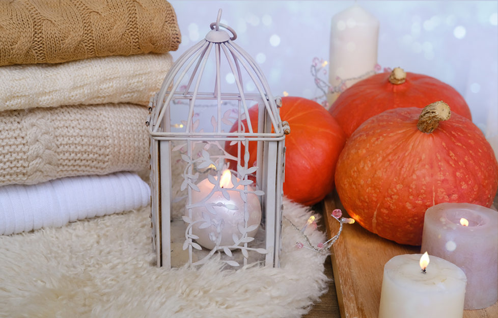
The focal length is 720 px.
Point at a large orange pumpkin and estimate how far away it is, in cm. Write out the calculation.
Position in the image: (392, 97)
Edges: (331, 106), (455, 89)
Size in the image = sqrt((455 - 331)^2 + (106 - 89)^2) = 125 px
Actual size ≈ 16.3 cm
Distance from the camera = focal length * actual size / size in the image = 720 * 16.3 / 125 = 93.9 cm
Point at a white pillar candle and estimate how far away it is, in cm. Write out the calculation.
Position in the image: (352, 46)
Edges: (331, 102), (360, 6)
Size in the image = sqrt((360 - 331)^2 + (102 - 6)^2) = 100 px
Actual size ≈ 15.1 cm
Distance from the camera = focal length * actual size / size in the image = 720 * 15.1 / 100 = 108.7 cm
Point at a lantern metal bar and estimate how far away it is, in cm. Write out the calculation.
Position in the image: (216, 136)
Edges: (151, 134), (284, 137)
Size in the image = sqrt((284 - 151)^2 + (137 - 134)^2) = 133 px
Actual size ≈ 12.2 cm
Distance from the camera = focal length * actual size / size in the image = 720 * 12.2 / 133 = 66.0 cm
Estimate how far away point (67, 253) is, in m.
0.732
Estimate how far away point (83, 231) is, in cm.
77.9
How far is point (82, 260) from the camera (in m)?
0.721
